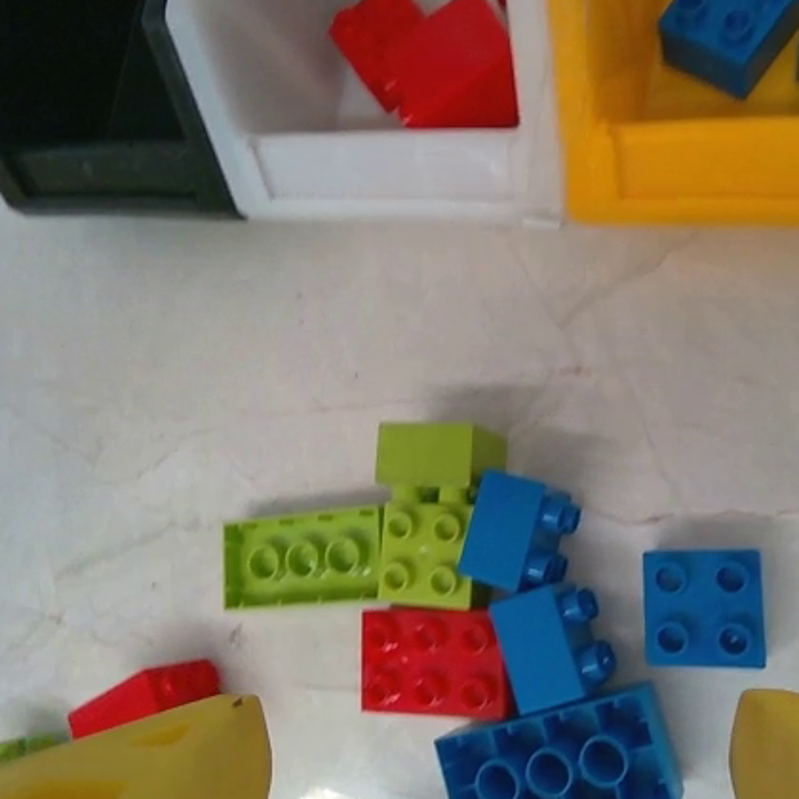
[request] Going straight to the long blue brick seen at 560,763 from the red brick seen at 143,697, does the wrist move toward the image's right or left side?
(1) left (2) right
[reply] (2)
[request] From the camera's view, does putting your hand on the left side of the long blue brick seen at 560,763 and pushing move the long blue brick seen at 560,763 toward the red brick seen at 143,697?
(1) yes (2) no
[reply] (2)
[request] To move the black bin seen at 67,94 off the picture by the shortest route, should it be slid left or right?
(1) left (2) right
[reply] (1)
